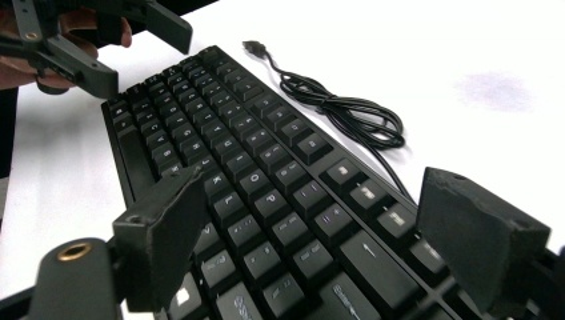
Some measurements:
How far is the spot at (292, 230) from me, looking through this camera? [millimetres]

139 millimetres

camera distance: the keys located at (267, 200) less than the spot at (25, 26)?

yes

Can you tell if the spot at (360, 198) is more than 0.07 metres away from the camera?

yes

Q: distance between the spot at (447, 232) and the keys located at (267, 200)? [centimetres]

9.1 centimetres

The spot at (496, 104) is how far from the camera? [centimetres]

19.5 centimetres

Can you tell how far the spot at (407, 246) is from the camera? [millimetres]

125 millimetres

